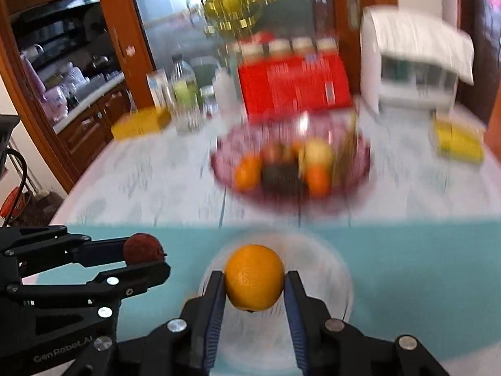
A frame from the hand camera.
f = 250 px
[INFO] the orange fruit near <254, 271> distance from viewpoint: 113 mm
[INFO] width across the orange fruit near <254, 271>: 28 mm
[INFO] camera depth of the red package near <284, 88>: 549 mm
